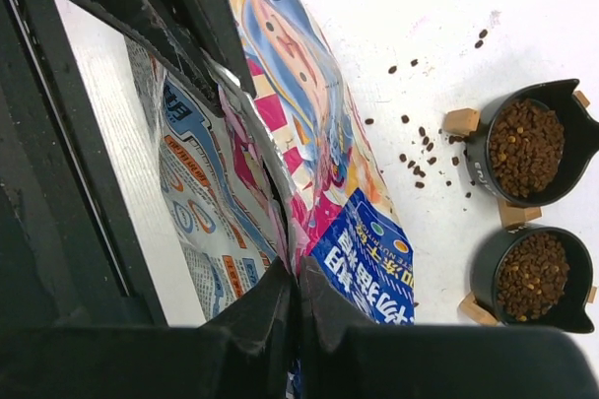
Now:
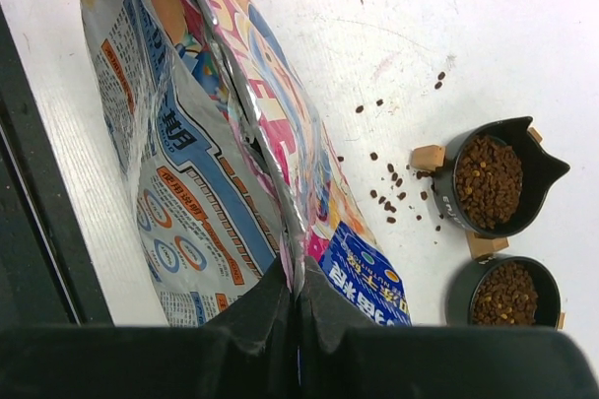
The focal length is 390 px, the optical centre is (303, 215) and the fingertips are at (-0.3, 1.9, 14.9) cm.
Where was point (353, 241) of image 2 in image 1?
[365, 210]
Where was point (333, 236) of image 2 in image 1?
[346, 203]
